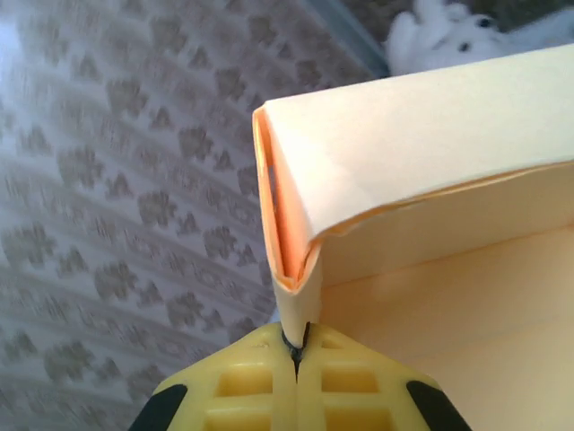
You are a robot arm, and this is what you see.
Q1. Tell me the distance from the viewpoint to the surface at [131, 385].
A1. 60.8 centimetres

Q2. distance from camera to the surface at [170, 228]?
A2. 63.6 centimetres

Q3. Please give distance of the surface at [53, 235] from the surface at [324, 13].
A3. 70.4 centimetres

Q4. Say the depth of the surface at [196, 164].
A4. 65.8 centimetres

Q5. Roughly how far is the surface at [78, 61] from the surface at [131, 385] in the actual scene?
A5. 55.0 centimetres

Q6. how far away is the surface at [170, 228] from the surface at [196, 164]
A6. 12.8 centimetres

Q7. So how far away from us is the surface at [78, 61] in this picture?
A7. 55.2 centimetres

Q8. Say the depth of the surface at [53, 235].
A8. 54.4 centimetres

